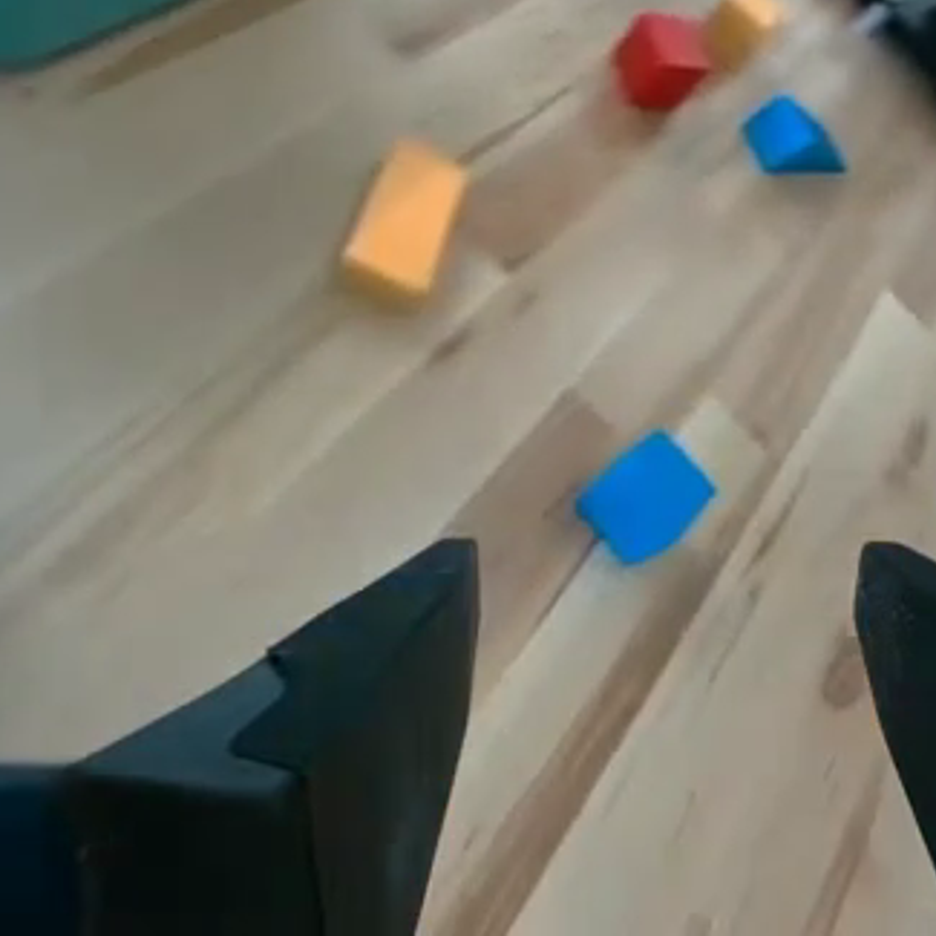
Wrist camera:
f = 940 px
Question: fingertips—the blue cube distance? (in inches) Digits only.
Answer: 8.0

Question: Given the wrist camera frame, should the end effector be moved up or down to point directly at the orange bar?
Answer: up

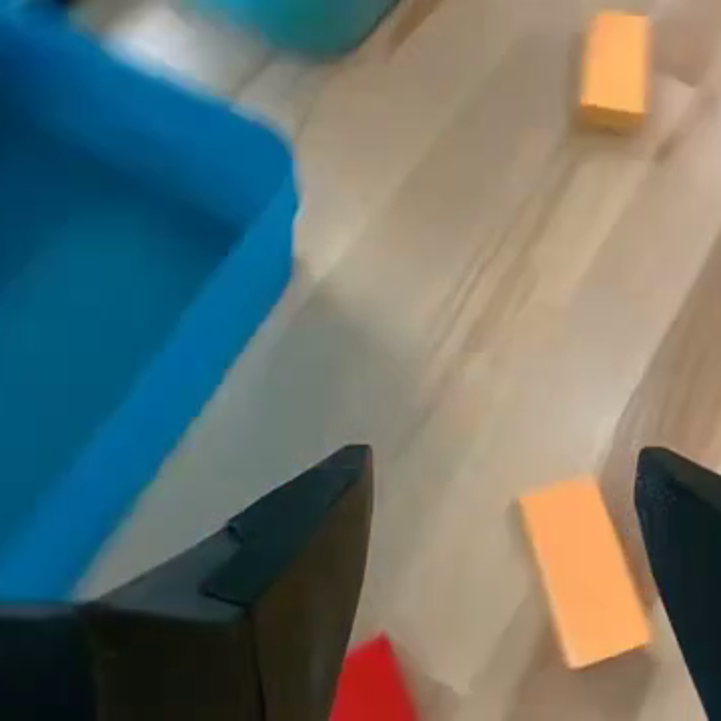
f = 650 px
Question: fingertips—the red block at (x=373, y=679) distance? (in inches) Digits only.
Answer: 5.7

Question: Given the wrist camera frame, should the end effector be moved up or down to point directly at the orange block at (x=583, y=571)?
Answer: down

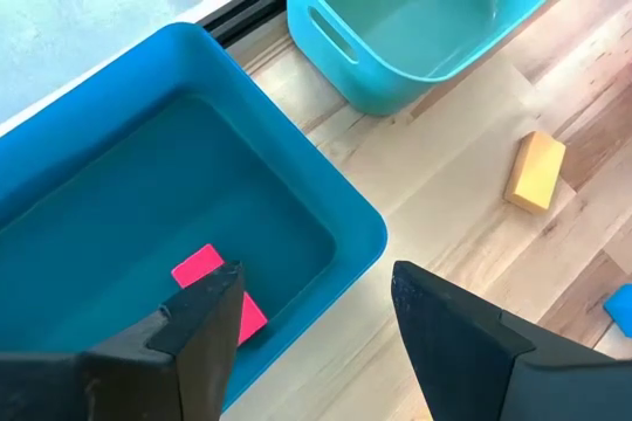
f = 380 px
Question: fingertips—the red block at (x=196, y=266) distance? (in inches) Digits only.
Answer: 5.6

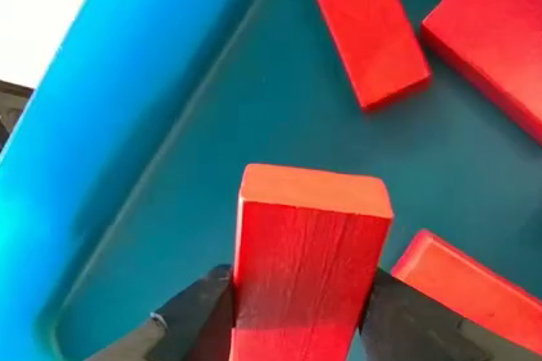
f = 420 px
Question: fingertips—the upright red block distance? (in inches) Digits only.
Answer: 0.6

